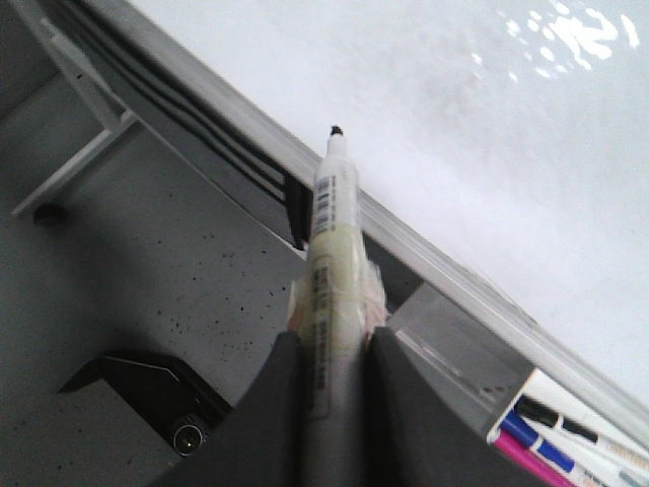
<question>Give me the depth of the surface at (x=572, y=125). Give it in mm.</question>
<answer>roughly 223 millimeters</answer>
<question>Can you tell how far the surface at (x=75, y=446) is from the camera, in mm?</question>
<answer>roughly 678 millimeters</answer>
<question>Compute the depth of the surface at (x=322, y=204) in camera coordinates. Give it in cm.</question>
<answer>roughly 14.5 centimeters</answer>
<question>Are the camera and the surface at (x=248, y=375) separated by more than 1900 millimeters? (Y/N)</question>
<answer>N</answer>
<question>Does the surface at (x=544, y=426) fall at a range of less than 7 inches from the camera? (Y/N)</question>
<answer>N</answer>
